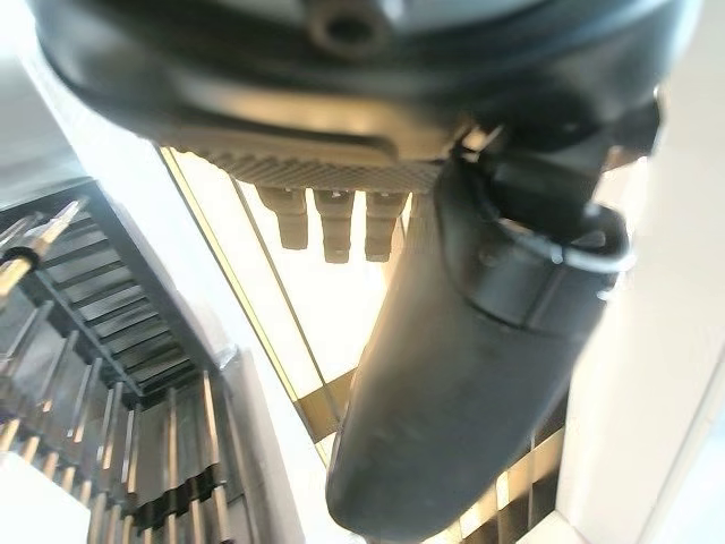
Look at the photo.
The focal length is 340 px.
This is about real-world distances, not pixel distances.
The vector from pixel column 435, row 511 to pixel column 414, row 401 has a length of 1.2 in.
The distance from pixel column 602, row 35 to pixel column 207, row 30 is 1.8 in.
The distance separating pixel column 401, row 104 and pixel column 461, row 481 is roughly 2.9 in.
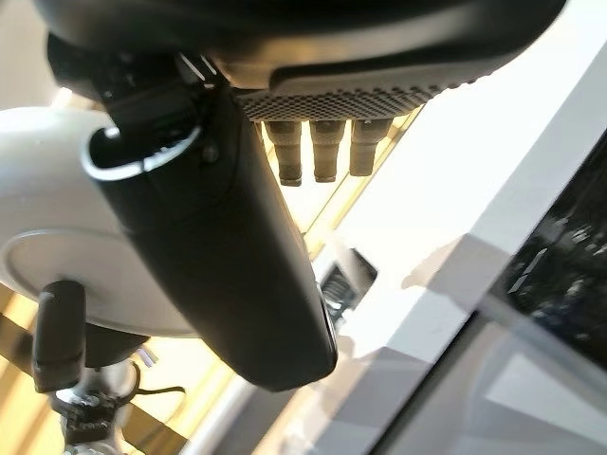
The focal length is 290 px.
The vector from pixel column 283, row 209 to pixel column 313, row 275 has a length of 1.0 in.
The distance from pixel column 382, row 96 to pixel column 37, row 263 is 8.6 in.
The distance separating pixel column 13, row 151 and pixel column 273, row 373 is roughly 7.3 in.
